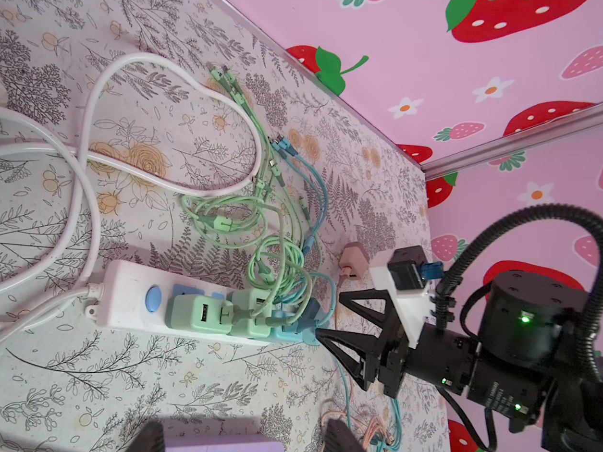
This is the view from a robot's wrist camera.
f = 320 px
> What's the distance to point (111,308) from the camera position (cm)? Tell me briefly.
The camera is separated from point (111,308) by 22.4 cm.
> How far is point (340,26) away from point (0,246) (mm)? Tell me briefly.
distance from point (340,26) to point (0,246) is roughly 492 mm
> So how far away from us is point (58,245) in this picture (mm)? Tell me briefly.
The camera sees point (58,245) at a depth of 223 mm.
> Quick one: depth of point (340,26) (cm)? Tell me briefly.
In camera coordinates, point (340,26) has a depth of 50.2 cm.
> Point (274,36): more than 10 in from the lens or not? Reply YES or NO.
YES
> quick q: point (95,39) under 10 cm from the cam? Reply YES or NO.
NO
